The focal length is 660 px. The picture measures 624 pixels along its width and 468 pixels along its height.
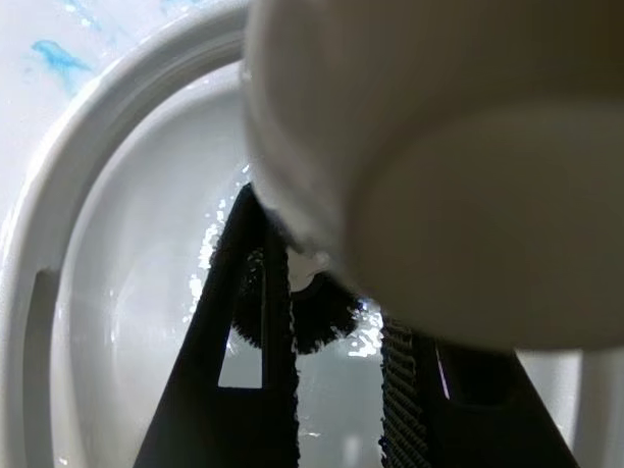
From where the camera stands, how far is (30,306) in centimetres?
30.3

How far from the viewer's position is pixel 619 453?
0.310 m

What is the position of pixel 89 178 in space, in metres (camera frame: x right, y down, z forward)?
(-0.116, -0.029, 0.334)

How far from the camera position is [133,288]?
0.394 meters

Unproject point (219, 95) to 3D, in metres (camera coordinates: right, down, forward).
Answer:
(-0.053, -0.079, 0.371)

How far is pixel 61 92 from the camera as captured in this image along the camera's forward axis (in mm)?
292

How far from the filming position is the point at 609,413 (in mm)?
325

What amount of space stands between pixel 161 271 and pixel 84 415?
0.324 ft

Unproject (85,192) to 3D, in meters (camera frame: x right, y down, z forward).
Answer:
(-0.119, -0.022, 0.338)

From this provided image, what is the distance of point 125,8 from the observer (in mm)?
297

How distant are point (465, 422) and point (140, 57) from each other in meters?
0.257

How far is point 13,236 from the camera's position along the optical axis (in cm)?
28.6

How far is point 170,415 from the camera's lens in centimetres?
8.0

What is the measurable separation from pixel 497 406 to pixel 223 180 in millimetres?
343

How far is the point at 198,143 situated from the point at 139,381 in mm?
148

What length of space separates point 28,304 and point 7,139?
77mm

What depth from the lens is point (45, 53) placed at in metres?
0.293

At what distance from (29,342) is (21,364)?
13mm
